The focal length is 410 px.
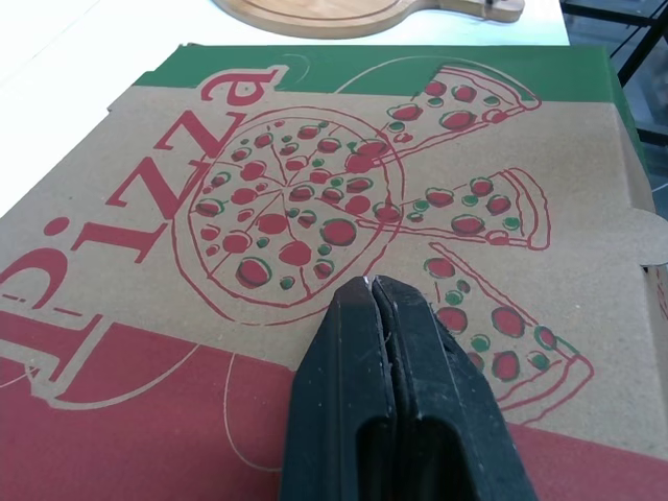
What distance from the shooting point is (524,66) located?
0.522ft

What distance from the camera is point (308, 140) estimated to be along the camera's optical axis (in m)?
0.153

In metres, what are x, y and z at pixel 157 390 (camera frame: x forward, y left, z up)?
(0.097, 0.042, -0.033)

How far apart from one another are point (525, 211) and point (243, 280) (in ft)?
0.268

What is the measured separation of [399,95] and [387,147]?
0.029 meters

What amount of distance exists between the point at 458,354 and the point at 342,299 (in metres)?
0.023

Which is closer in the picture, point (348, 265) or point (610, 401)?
point (610, 401)

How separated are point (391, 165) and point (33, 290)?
11.7cm

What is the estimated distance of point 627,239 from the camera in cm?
10.4

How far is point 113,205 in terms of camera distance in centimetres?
14.2

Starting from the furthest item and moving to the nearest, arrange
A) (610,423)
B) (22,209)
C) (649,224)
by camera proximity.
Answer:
(22,209) > (649,224) > (610,423)

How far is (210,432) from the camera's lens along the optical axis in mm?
88

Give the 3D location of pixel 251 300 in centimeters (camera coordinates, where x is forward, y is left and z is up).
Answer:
(11.1, 2.3, -1.3)

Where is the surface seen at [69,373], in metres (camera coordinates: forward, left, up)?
(0.103, 0.067, -0.031)

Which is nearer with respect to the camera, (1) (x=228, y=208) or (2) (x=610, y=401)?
(2) (x=610, y=401)

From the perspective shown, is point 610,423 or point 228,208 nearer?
point 610,423

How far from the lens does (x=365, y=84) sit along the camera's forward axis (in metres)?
0.166

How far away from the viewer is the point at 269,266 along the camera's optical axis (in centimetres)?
11.8

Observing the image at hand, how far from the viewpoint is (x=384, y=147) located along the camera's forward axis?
0.144 metres

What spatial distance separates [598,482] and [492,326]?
35mm

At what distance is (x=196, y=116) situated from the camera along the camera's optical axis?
170 mm

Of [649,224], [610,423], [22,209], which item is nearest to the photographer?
[610,423]

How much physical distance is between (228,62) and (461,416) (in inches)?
7.67
